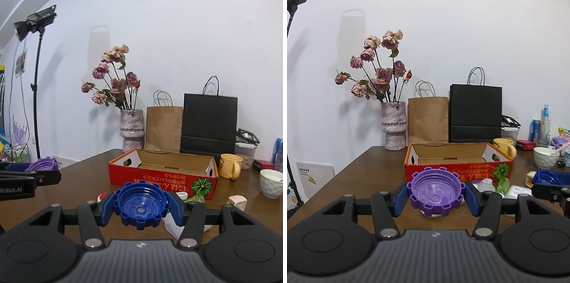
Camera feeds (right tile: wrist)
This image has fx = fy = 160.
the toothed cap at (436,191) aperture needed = 5 centimetres.
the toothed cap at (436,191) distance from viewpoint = 15 centimetres.
